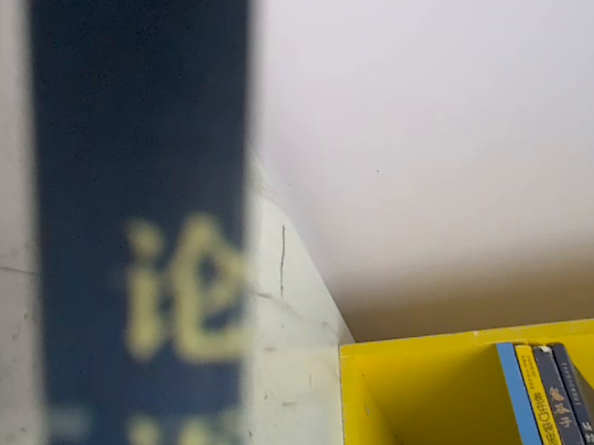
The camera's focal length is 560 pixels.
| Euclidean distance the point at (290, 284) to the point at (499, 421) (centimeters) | 27.4 |
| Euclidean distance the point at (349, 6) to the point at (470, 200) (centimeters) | 22.2 |
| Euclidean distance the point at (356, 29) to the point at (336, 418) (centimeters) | 30.9 |
